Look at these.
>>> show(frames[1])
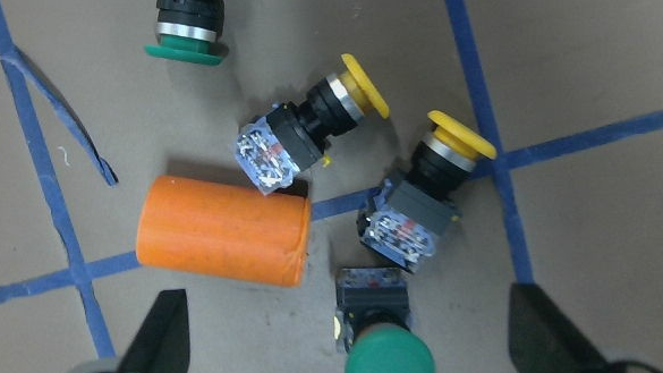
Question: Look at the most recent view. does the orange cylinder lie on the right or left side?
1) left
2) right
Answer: 1

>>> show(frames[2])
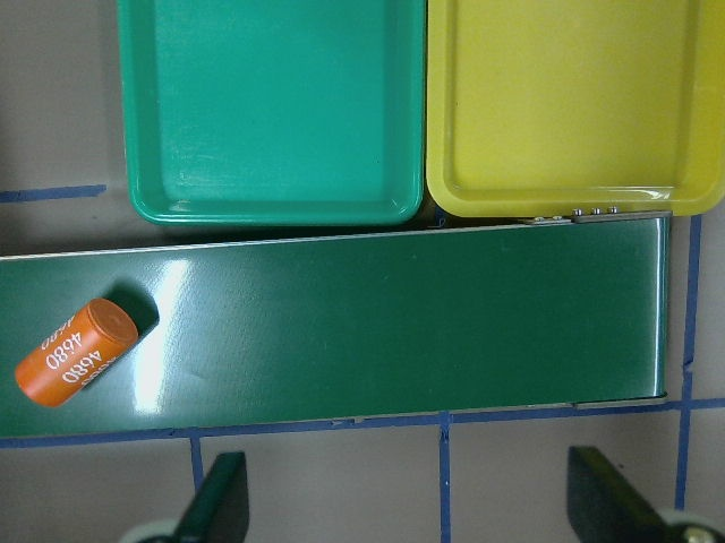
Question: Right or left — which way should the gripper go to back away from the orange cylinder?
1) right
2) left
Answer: 1

